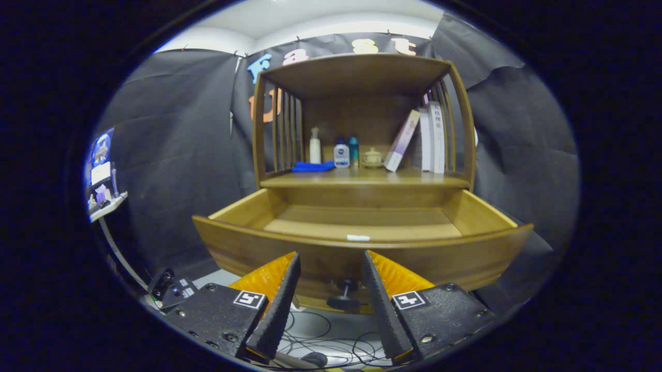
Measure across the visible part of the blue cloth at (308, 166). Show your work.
Actual size ≈ 14.6 cm
Opposite edges: (294, 166), (334, 166)
Apparent size = 334 - 294 = 40 px
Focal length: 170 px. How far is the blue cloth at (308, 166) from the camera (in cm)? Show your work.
Distance = focal length · actual size / apparent size = 170 · 14.6 / 40 = 62.0 cm
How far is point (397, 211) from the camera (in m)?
0.448
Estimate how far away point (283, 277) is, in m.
0.095
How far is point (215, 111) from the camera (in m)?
0.809
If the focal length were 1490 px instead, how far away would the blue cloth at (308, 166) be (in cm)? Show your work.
Distance = focal length · actual size / apparent size = 1490 · 14.6 / 40 = 543.9 cm
